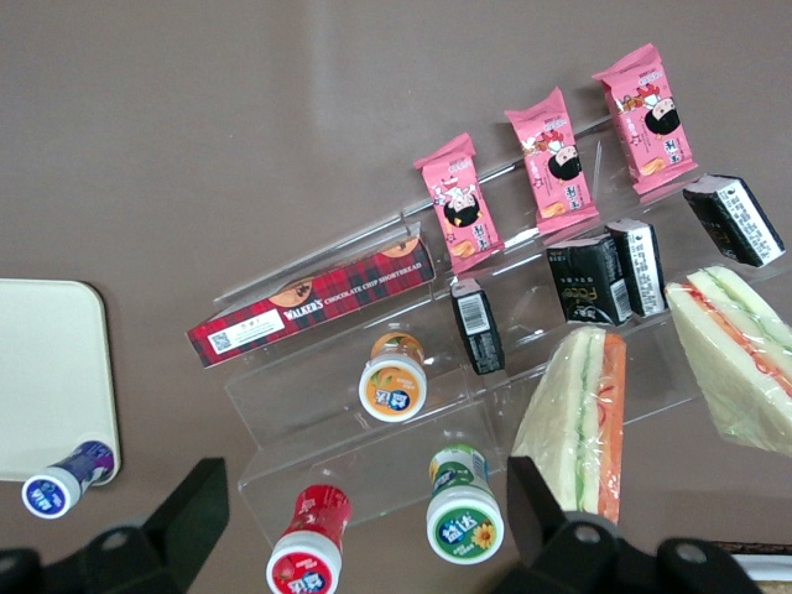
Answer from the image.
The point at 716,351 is twenty centimetres above the work surface.
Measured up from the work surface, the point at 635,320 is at thirteen centimetres.
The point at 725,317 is nineteen centimetres above the work surface.
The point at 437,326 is four centimetres above the work surface.
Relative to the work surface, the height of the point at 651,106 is seven centimetres.
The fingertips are thirty-nine centimetres off the work surface.
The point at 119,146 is zero centimetres above the work surface.
